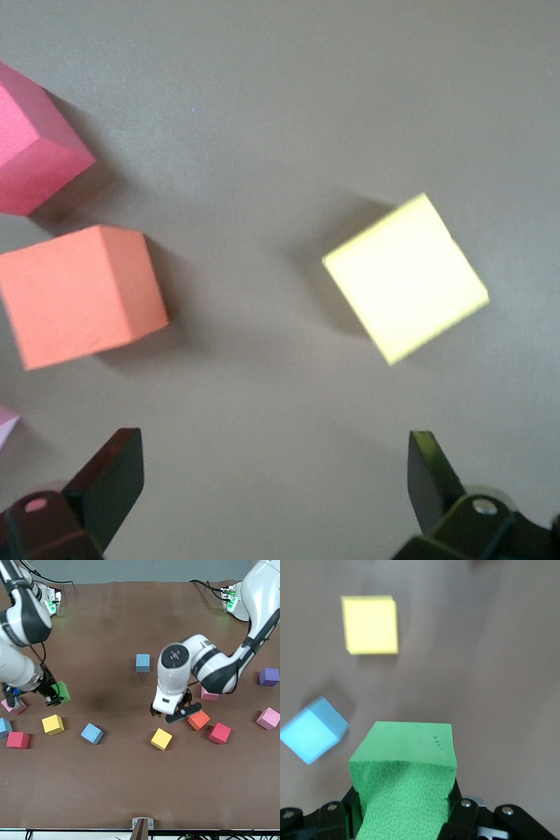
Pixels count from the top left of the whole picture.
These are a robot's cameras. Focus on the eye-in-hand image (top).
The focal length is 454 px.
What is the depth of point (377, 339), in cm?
22.8
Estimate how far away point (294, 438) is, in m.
0.295
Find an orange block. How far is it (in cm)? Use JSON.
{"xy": [78, 296], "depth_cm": 23.3}
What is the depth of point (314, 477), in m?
0.296
